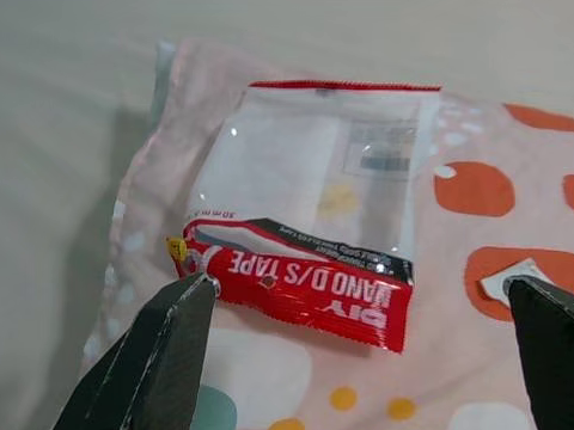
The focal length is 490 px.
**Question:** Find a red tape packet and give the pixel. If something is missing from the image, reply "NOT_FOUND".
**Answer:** <294, 284>

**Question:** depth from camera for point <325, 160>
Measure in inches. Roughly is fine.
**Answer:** ~11 inches.

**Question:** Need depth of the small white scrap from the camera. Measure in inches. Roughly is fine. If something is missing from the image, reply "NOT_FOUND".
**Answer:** ~10 inches.

